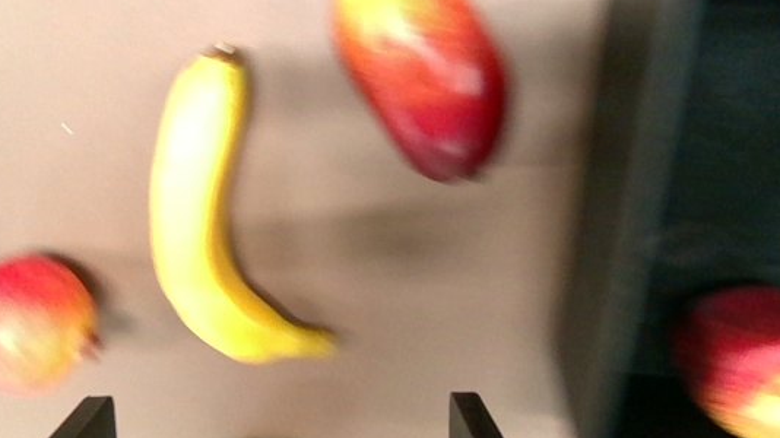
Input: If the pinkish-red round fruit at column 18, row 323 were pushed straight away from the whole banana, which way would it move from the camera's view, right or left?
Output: left
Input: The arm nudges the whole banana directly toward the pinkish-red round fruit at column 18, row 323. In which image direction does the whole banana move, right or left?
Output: left
